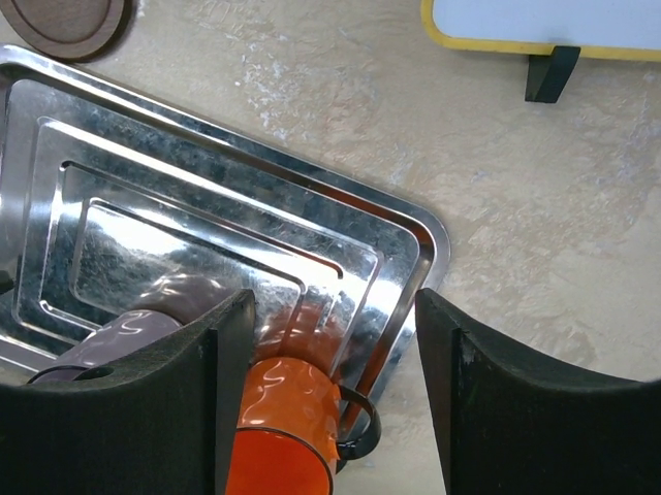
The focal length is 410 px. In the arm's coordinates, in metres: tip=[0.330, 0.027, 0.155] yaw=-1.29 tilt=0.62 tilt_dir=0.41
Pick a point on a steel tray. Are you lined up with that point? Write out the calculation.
Steel tray: at (127, 193)
Spot straight below the gripper: (353, 219)
Gap right in the picture ≈ -0.166 m
Gap up in the picture ≈ 0.018 m
Picture right, in the arm's axes = (cos(yaw), sin(yaw)) = (cos(-1.29), sin(-1.29)) = (0.277, -0.961)
Picture up, in the arm's axes = (-sin(yaw), cos(yaw)) = (0.961, 0.277)
Move = gap right × picture right + gap up × picture up = -0.166 × (0.277, -0.961) + 0.018 × (0.961, 0.277) = (-0.029, 0.165) m
New position = tip + move = (0.330, 0.027) + (-0.029, 0.165) = (0.301, 0.192) m
Length of the move = √((-0.029)² + 0.165²) = 0.168 m
Lined up (within 0.02 m)? 0.168 ≥ 0.02, so no
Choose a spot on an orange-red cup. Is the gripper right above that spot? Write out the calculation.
Orange-red cup: at (287, 453)
Spot straight below the gripper: (353, 219)
Gap right in the picture ≈ -0.034 m
Gap up in the picture ≈ -0.125 m
Picture right, in the arm's axes = (cos(yaw), sin(yaw)) = (cos(-1.29), sin(-1.29)) = (0.277, -0.961)
Picture up, in the arm's axes = (-sin(yaw), cos(yaw)) = (0.961, 0.277)
Move = gap right × picture right + gap up × picture up = -0.034 × (0.277, -0.961) + (-0.125) × (0.961, 0.277) = (-0.130, -0.002) m
New position = tip + move = (0.330, 0.027) + (-0.130, -0.002) = (0.200, 0.025) m
Length of the move = √((-0.130)² + (-0.002)²) = 0.130 m
Lined up (within 0.02 m)? 0.130 ≥ 0.02, so no
